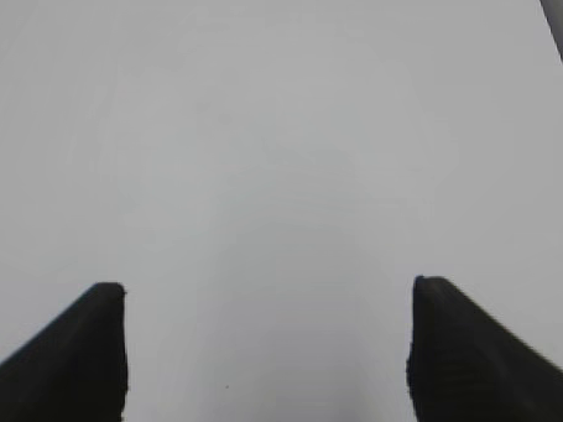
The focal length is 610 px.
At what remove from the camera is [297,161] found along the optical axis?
17.08 inches

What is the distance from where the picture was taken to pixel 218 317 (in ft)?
1.18

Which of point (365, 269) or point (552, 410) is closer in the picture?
point (552, 410)

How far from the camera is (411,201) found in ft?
1.39

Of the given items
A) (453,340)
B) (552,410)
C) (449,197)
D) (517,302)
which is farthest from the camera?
(449,197)

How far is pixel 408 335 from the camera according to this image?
36.4 cm

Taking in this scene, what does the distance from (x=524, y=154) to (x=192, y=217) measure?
25.1 cm

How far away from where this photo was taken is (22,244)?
376 mm

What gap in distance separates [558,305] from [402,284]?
3.87 inches

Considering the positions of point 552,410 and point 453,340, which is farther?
point 453,340

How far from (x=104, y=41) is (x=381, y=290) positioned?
0.974ft

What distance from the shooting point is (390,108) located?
473mm

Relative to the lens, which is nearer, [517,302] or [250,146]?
[517,302]

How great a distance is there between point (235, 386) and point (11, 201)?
18.9 centimetres

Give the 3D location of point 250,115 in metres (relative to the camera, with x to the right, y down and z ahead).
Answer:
(-0.023, -0.072, 0.456)

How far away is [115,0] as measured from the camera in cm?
51.8

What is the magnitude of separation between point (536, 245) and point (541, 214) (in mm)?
28

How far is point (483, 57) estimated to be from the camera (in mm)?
518

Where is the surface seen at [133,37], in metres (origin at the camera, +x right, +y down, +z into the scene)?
(-0.121, -0.141, 0.493)

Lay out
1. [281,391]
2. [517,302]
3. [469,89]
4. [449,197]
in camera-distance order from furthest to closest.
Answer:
[469,89] > [449,197] > [517,302] > [281,391]

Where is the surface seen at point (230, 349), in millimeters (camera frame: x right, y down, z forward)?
(-29, 80, 350)

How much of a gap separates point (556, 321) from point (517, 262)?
0.141 feet

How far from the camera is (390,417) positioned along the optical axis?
33.7 centimetres
